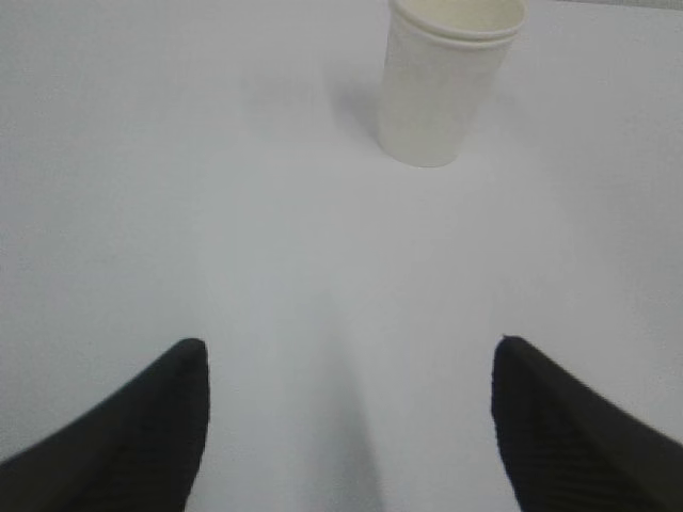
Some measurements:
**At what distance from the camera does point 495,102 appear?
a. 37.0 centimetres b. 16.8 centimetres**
a

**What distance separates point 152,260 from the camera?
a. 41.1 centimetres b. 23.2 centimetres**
b

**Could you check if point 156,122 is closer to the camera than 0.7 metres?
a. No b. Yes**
b

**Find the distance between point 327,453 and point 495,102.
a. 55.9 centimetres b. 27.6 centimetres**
b

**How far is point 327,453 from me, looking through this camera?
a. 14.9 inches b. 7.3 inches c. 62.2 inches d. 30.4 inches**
b

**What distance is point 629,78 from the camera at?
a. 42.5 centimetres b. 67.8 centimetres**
a

